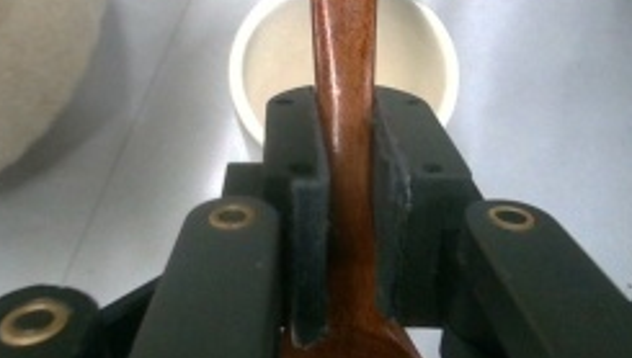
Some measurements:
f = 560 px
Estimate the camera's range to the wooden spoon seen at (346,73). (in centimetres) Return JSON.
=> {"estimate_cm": 9.8}
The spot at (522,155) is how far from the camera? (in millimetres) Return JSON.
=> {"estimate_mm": 223}
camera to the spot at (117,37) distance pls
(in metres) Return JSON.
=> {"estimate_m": 0.235}
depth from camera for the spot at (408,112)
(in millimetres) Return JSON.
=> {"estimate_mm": 107}
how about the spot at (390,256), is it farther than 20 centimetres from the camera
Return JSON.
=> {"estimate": false}
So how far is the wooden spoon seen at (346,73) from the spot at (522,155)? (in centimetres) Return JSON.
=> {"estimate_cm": 14.6}
